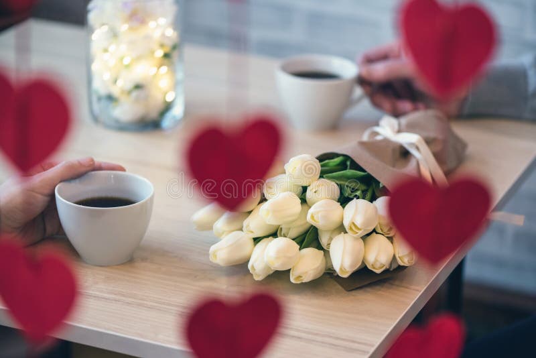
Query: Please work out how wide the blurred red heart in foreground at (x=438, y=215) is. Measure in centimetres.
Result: Roughly 6.4 centimeters
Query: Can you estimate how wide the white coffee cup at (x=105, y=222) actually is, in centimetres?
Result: Roughly 9.2 centimeters
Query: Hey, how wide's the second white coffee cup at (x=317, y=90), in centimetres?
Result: Roughly 9.6 centimeters
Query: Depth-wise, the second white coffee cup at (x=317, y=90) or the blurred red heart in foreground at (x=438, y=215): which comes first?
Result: The blurred red heart in foreground
